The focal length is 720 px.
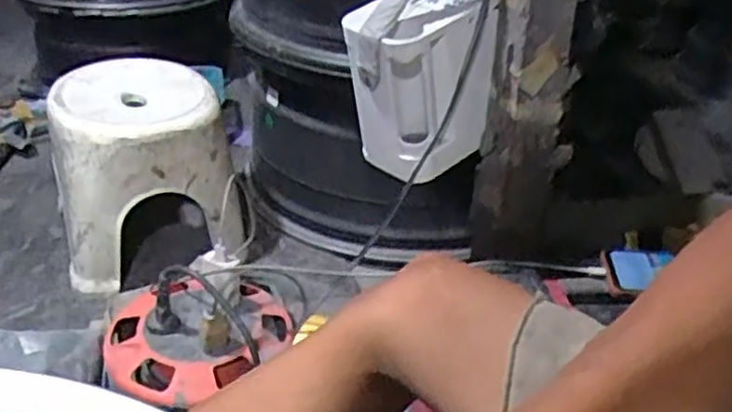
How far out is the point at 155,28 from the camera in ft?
4.234

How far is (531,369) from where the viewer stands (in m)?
0.488

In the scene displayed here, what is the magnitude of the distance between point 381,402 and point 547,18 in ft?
1.194

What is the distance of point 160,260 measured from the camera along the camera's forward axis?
0.966m

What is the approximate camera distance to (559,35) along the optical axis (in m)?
0.658

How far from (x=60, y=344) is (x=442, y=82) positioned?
18.63 inches

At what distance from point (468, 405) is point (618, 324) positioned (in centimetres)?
22.8

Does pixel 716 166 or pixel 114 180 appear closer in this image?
pixel 114 180

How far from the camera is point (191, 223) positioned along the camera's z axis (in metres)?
1.054

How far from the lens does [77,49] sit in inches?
50.53

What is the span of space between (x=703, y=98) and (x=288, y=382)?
104.0cm

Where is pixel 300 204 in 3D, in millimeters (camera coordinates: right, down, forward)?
(-96, -2, 1051)

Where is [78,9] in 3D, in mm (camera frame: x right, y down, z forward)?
(-486, -331, 1218)

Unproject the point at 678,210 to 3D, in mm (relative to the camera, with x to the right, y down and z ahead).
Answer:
(365, 5, 841)

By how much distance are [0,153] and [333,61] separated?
612 mm

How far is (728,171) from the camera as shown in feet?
4.271

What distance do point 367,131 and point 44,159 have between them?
0.689 meters

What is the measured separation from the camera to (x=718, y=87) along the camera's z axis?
4.223ft

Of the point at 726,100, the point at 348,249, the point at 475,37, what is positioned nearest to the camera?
the point at 475,37

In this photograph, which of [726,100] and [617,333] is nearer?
[617,333]

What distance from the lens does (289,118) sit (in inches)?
39.39

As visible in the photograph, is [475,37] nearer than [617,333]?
No

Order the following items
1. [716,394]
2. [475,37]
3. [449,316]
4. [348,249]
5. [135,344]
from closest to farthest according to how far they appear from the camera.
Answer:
1. [716,394]
2. [449,316]
3. [475,37]
4. [135,344]
5. [348,249]
